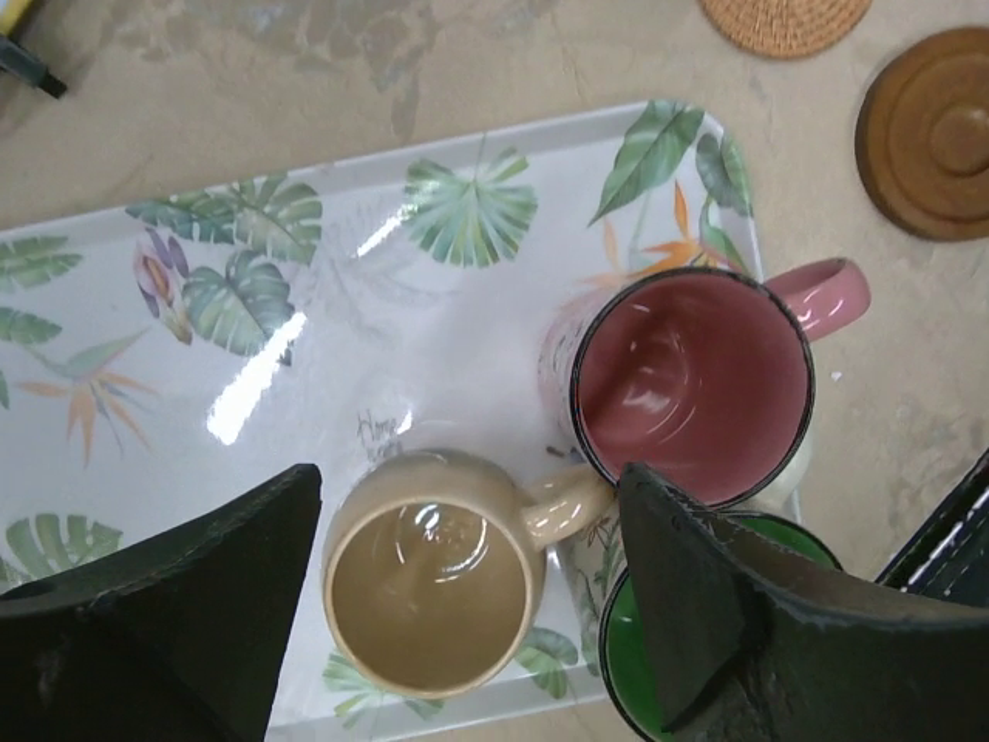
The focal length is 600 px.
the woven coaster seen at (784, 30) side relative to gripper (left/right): right
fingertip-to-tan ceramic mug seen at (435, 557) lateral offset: 2.8 centimeters left
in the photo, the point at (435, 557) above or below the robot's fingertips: below
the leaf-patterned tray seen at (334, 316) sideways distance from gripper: 8.0 centimeters left
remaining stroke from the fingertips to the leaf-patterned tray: 15.8 centimeters
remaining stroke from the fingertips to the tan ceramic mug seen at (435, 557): 6.7 centimeters
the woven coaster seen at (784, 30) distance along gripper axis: 26.2 centimeters
